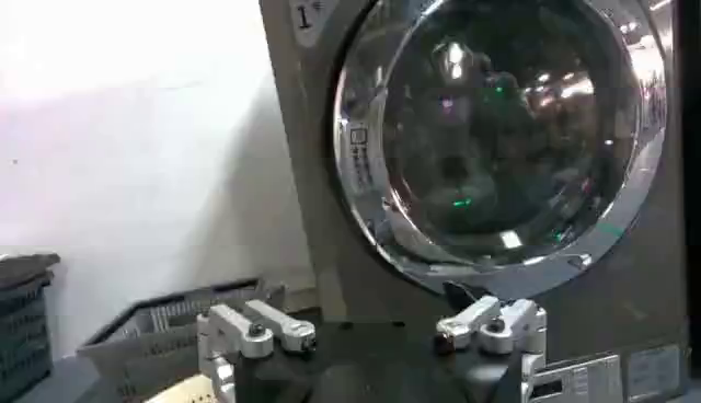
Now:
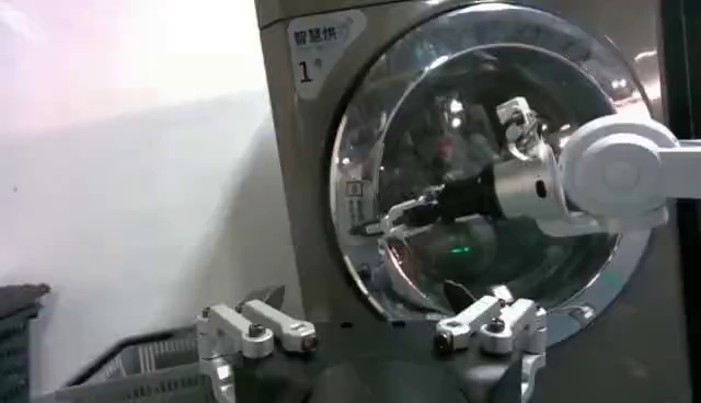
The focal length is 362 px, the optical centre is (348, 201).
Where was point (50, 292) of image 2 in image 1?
[60, 262]
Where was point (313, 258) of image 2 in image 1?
[318, 213]
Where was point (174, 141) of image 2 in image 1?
[172, 106]
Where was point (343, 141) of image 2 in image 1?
[345, 92]
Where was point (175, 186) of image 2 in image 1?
[176, 152]
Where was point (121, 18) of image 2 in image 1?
out of view
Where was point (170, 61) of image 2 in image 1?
[162, 22]
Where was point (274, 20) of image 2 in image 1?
out of view
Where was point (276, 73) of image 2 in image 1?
[274, 23]
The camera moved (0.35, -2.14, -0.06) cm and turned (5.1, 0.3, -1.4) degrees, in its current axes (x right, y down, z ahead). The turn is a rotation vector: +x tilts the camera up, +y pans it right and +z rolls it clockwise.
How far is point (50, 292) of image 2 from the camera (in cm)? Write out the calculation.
In image 1: (60, 262)
Lens distortion: small
With the camera's turn undone = (60, 262) rotated by (-5.1, -0.3, 1.4) degrees = (50, 289)
Parallax in y = 289 - 292 = -3 px, too small to triangulate
Depth ~ 141.3 cm
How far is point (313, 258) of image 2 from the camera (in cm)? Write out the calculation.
In image 1: (318, 213)
Lens distortion: small
With the camera's turn undone = (318, 213) rotated by (-5.1, -0.3, 1.4) degrees = (315, 245)
Parallax in y = 245 - 258 = -13 px
Pixels from centre = 245 - 201 = 44 px
Depth = (focal length * move down - pixels from centre * move ahead) / parallax = (362 * (-2.14) - 44 * (-0.06)) / (-13) = (-774.68 - (-2.64)) / (-13) = -772.04 / (-13) = 59.4 cm
